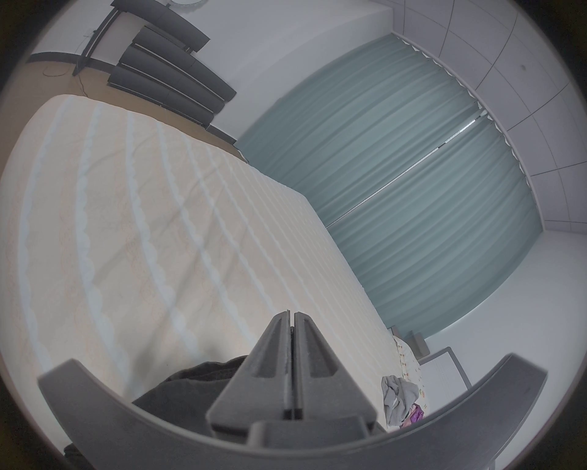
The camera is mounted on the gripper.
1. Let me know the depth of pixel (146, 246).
0.15 meters
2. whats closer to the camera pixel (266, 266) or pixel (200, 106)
Pixel (266, 266)
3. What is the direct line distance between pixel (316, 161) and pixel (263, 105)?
1.15 meters
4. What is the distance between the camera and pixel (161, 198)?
0.20 meters
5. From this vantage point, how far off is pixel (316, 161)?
1.62 meters
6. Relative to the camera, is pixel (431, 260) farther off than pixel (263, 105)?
Nope
